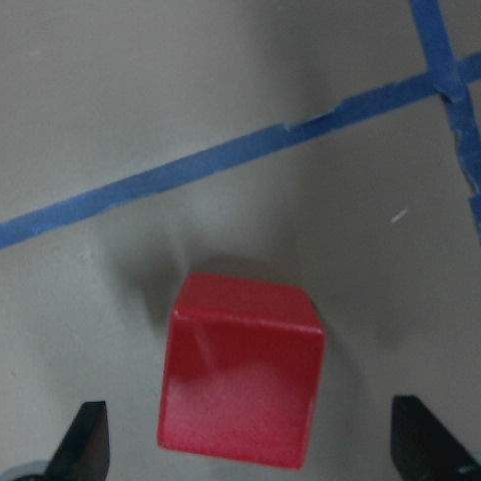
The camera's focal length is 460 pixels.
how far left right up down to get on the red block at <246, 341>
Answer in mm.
Left 1 mm, then up 28 mm.
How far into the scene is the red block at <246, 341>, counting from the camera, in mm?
Approximately 144 mm.
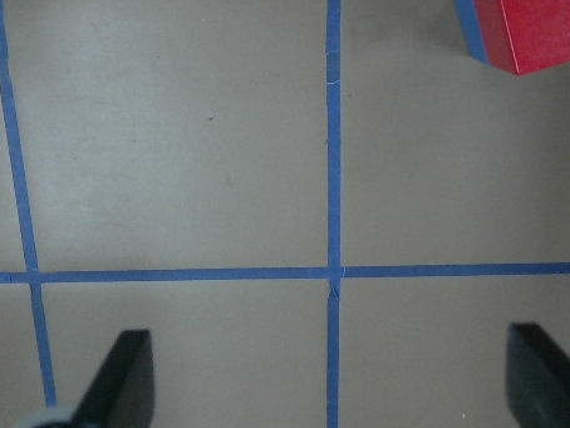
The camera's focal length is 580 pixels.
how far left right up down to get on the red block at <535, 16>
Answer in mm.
Right 134 mm, then up 102 mm.
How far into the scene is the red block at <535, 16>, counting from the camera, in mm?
Approximately 338 mm.
